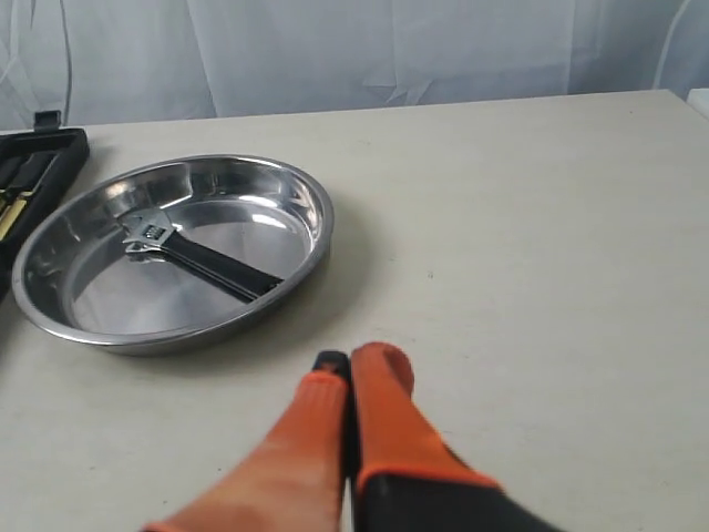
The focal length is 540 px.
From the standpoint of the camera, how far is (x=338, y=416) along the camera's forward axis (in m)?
0.088

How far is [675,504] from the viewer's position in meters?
0.264

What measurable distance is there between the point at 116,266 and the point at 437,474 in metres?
0.438

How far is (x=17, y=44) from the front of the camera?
713 mm

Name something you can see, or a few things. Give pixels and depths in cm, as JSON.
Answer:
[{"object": "bowl", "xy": [316, 204], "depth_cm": 44.7}]

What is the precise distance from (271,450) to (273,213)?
42.9cm

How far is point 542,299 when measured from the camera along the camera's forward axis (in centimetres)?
38.4

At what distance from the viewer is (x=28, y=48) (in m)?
0.716

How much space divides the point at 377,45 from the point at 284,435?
26.96 inches

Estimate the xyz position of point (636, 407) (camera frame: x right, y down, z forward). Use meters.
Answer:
(0.159, 0.092, 0.309)

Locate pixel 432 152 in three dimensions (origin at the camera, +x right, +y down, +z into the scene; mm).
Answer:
(84, -95, 574)

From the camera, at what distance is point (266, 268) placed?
1.434 feet

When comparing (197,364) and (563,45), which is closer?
(197,364)

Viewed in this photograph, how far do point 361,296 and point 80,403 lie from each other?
0.638ft

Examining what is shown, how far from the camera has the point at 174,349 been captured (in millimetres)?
349

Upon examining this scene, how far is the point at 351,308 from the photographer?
0.391 m

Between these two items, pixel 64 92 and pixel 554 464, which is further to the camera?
pixel 64 92
